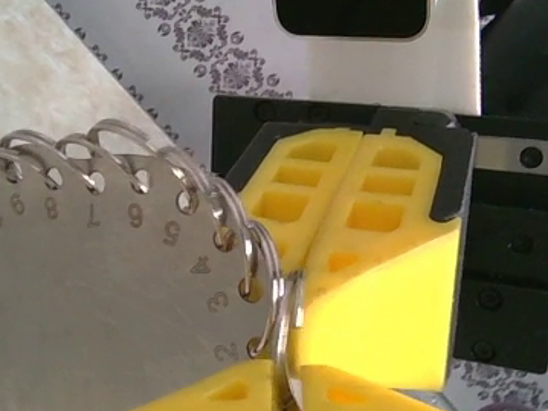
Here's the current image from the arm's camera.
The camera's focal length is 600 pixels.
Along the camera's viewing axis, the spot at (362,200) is 0.12 m out.
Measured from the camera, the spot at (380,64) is 0.17 m away.
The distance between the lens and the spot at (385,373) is 0.11 m.
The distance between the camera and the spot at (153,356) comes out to 0.13 m.
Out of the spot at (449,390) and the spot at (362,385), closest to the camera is the spot at (362,385).
